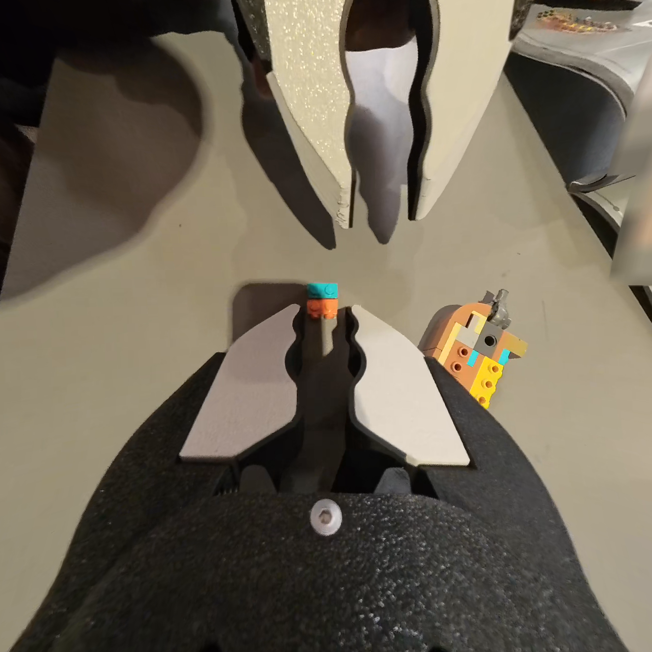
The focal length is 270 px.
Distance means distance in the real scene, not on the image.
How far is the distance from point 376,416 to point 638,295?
7.65 inches

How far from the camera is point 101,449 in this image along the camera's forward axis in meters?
0.131

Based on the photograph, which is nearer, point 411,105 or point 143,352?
point 411,105

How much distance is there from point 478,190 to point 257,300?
14.9 cm

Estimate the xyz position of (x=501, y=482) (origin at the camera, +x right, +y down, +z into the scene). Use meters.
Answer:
(0.039, 0.034, 0.060)

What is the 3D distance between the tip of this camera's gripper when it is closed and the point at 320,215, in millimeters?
58

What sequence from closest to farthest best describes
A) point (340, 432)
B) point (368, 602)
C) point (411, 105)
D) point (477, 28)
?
point (368, 602) < point (477, 28) < point (411, 105) < point (340, 432)

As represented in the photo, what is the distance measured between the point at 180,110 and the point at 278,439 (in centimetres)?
20.3

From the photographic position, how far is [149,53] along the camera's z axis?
0.565 feet

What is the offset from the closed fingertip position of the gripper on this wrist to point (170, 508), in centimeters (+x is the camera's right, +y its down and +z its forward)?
(-3.0, 4.4, -9.1)

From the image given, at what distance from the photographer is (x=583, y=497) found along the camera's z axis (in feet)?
0.453

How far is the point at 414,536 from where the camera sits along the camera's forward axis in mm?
48

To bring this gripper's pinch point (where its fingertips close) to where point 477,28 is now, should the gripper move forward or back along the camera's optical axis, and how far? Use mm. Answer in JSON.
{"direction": "back", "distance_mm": 64}

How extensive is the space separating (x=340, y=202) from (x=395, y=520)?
103 mm

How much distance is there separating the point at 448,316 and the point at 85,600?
148 mm

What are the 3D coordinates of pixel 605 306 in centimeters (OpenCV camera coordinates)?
(16.1, -1.1, 15.8)

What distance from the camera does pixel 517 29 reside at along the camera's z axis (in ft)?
0.264

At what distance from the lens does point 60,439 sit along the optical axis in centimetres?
13.1

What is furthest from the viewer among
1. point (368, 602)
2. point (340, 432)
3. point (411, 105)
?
point (340, 432)

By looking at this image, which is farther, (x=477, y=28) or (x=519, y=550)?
(x=477, y=28)

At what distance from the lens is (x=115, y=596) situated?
4.1 cm

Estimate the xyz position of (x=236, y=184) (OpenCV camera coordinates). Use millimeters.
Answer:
(-52, -83, 160)

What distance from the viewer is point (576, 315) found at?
6.15 inches

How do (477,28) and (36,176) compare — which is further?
(36,176)

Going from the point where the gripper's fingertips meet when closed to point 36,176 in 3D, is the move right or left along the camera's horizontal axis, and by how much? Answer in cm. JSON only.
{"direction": "left", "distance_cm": 16.2}

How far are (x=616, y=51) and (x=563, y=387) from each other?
18.3 centimetres

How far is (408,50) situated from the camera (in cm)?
18.4
